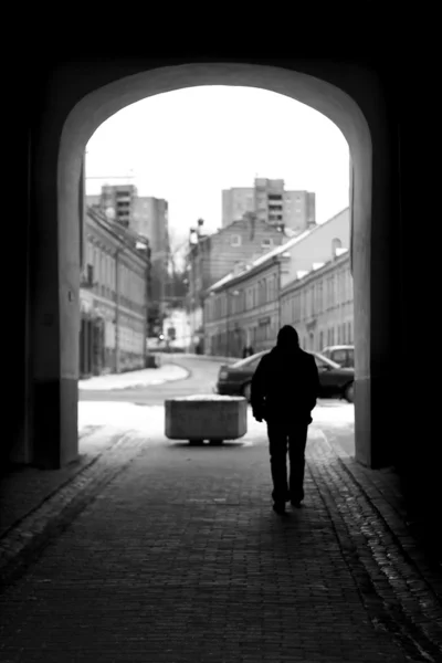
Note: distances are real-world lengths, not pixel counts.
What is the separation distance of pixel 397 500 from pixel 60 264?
4.84 meters

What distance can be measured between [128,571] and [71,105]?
22.4 ft

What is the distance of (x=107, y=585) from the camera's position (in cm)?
688

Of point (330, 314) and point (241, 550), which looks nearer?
point (241, 550)

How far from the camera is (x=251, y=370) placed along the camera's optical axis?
28.3 metres

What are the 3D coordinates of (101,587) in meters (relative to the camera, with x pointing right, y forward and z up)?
(-0.72, 6.83, -1.54)

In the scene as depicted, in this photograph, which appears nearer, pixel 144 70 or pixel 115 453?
pixel 144 70

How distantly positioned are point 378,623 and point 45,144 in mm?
8195

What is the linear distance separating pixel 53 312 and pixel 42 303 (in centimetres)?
16

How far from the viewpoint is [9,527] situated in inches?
345

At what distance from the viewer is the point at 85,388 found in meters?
38.2

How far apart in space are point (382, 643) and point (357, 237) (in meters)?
8.59

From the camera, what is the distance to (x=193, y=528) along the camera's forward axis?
884 cm

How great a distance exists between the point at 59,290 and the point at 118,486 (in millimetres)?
2457

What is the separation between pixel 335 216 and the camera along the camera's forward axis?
71.0 metres

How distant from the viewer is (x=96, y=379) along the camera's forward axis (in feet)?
151

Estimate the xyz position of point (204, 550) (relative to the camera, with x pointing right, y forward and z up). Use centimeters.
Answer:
(-11, 793, -154)

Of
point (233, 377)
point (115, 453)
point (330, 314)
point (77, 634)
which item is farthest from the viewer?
point (330, 314)

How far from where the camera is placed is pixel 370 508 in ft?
32.1

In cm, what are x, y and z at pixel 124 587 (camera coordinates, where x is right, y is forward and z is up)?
(-58, 680, -154)

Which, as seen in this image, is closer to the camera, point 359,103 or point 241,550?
point 241,550

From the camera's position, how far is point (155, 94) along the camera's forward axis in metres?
13.8

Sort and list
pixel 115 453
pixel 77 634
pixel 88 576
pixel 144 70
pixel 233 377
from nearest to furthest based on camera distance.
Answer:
1. pixel 77 634
2. pixel 88 576
3. pixel 144 70
4. pixel 115 453
5. pixel 233 377
